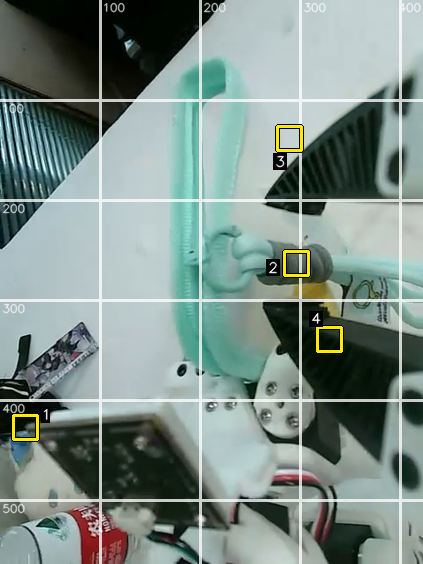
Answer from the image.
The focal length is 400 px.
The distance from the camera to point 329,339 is 0.10 metres.
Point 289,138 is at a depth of 0.38 metres.
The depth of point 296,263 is 0.13 metres.
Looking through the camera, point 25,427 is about 0.42 metres away.
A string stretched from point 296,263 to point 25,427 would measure 0.40 metres.
